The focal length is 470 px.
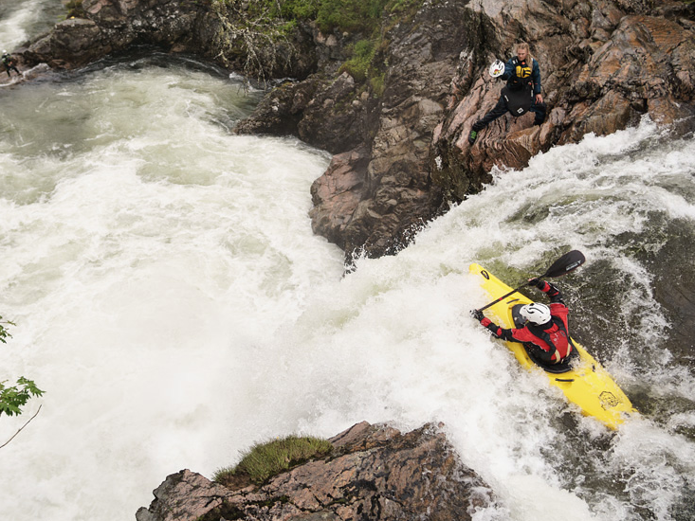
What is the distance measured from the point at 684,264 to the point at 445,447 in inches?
185

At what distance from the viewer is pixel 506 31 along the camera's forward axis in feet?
36.1

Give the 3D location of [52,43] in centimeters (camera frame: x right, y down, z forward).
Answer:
(-1302, -964, 1838)

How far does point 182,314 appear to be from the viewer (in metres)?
10.4

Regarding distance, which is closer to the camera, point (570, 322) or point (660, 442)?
point (660, 442)

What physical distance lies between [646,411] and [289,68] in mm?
17733

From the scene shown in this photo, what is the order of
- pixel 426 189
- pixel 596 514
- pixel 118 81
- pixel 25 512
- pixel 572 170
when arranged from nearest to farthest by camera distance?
1. pixel 596 514
2. pixel 25 512
3. pixel 572 170
4. pixel 426 189
5. pixel 118 81

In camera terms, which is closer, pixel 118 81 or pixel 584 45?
pixel 584 45

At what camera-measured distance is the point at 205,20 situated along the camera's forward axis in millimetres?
20600

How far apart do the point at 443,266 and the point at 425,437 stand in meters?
3.50

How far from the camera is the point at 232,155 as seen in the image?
15.5 m

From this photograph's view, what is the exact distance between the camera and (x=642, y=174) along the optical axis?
917 centimetres

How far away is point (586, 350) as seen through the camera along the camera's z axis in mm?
7587

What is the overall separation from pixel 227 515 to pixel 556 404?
441 centimetres

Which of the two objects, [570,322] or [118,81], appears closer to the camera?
[570,322]

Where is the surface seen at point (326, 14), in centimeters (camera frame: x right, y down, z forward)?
(-96, -1024, 1913)

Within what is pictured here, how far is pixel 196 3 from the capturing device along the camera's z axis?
20848 mm

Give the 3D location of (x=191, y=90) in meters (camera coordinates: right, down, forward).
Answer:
(-6.63, -7.19, 18.65)

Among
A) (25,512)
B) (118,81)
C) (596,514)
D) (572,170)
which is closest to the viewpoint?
(596,514)

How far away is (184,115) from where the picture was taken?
16990 mm

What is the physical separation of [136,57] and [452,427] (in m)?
21.4

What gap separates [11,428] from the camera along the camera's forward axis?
8.06 metres

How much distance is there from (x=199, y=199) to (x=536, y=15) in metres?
9.63
